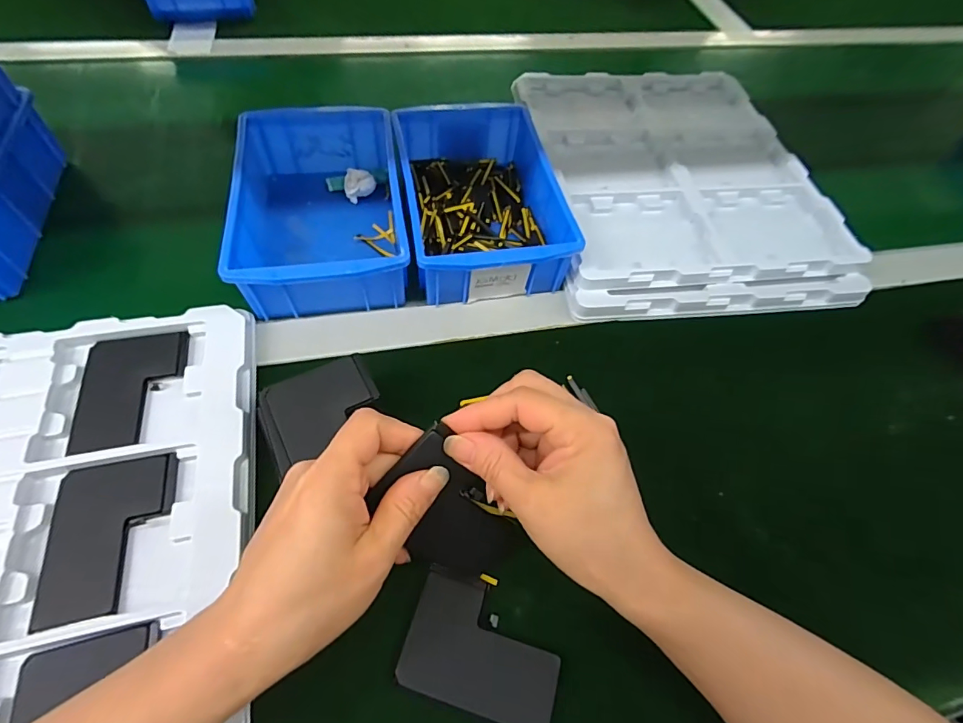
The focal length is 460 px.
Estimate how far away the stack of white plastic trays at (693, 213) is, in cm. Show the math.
Edge pixels: (513, 83), (868, 294)
Real size ~ 44.2 cm
Apparent size = sqrt((868 - 513)**2 + (294 - 83)**2) = 413 px
Distance = focal length * real size / apparent size = 460 * 44.2 / 413 = 49.2 cm
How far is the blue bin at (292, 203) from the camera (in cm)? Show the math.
Edge pixels: (313, 107), (313, 315)
Real size ~ 18.1 cm
Apparent size = 315 - 107 = 208 px
Distance = focal length * real size / apparent size = 460 * 18.1 / 208 = 40.0 cm
